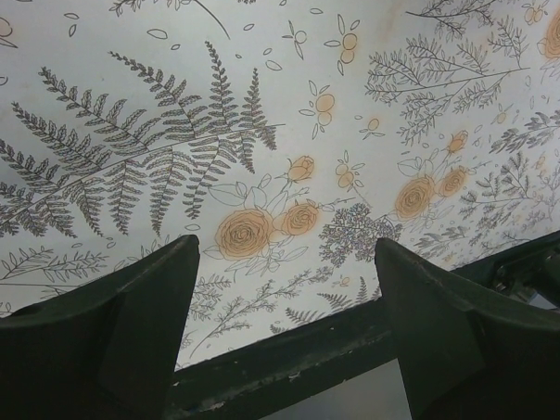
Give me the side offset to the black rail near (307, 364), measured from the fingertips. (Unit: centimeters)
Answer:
2 to the right
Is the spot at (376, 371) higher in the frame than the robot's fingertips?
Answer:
no
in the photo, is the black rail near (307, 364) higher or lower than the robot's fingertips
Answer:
lower
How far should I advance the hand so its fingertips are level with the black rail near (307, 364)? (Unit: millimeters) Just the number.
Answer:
22
